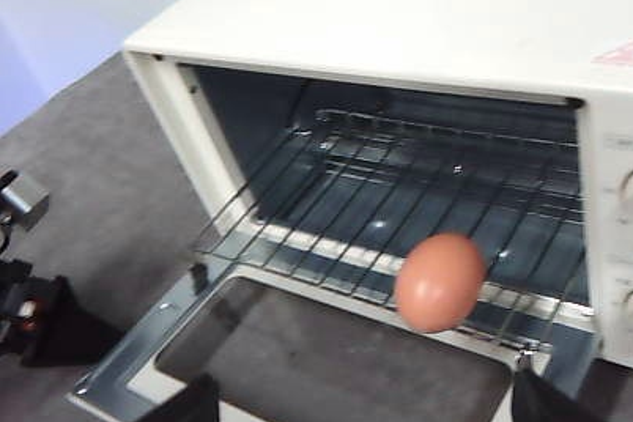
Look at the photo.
Is the egg at pixel (441, 279) within 4 cm of the gripper's line of approach? True or false? False
